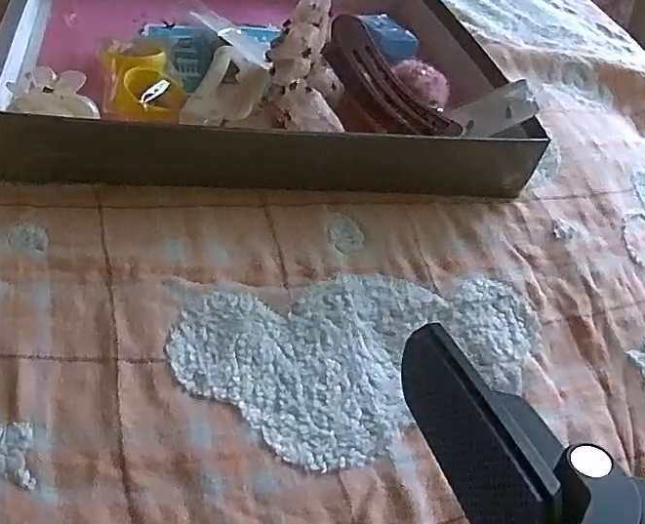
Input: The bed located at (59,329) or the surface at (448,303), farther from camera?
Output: surface at (448,303)
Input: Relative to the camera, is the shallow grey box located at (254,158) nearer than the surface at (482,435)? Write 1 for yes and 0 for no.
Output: 0
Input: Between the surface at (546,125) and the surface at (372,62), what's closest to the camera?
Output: surface at (372,62)
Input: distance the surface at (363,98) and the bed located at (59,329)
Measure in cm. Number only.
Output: 20.8
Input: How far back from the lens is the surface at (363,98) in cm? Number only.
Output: 33.1
